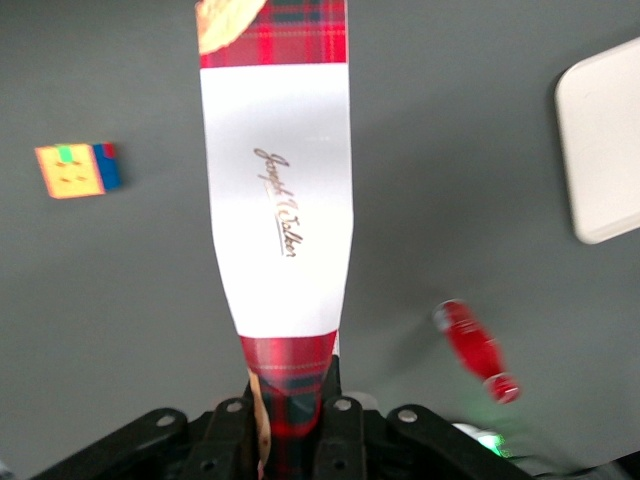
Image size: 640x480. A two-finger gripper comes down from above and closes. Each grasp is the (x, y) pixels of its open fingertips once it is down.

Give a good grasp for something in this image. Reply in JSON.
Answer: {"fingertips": [[48, 145], [116, 192]]}

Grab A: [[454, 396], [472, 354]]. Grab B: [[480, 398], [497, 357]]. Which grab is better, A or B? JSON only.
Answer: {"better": "B", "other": "misses"}

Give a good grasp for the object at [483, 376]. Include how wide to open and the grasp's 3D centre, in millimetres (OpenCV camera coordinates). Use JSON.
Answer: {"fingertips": [[478, 384], [507, 366]], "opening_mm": 41, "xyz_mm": [210, 161, 478]}

